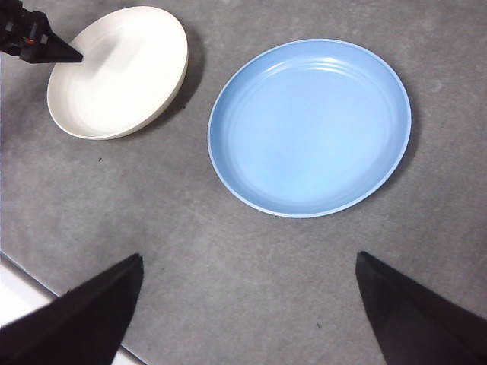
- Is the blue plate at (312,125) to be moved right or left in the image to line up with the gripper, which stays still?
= left
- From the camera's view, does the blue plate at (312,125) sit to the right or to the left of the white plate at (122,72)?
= right
